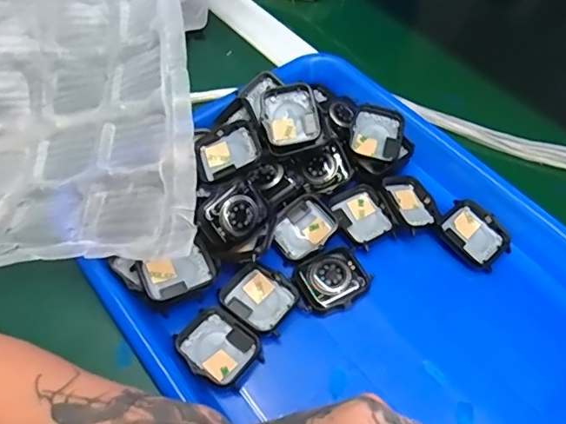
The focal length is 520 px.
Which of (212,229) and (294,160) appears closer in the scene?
(212,229)

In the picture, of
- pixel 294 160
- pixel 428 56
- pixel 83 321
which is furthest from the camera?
pixel 428 56

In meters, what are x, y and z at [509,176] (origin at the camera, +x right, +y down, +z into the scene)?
(0.181, -0.028, 0.405)

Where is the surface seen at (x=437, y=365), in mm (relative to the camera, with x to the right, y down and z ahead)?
(92, 91, 302)

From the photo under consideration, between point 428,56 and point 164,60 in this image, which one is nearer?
point 164,60

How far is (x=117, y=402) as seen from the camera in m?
0.230

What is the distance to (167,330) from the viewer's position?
30.7cm

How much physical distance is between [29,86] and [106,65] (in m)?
0.059

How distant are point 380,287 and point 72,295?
0.625 ft

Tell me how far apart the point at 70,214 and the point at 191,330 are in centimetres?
10.8

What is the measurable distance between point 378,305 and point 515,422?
10.0 cm

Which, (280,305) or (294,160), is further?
(294,160)

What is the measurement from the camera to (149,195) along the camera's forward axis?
322 mm

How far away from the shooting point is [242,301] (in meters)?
0.325

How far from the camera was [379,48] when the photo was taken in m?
2.238

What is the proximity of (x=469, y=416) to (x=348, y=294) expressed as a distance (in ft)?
0.316

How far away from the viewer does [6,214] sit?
35.3 centimetres

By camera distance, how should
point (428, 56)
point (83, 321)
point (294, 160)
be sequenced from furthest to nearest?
point (428, 56), point (294, 160), point (83, 321)

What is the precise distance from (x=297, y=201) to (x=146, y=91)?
0.123m

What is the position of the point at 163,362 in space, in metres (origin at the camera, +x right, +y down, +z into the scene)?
(-0.068, 0.086, 0.298)

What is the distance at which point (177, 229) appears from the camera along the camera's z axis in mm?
303

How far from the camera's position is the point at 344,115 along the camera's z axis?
15.10 inches

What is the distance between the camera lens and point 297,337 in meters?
0.317
